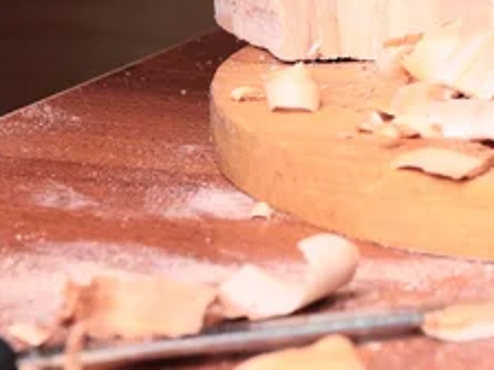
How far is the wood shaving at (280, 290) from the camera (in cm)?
71.1
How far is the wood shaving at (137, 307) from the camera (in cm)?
70.1
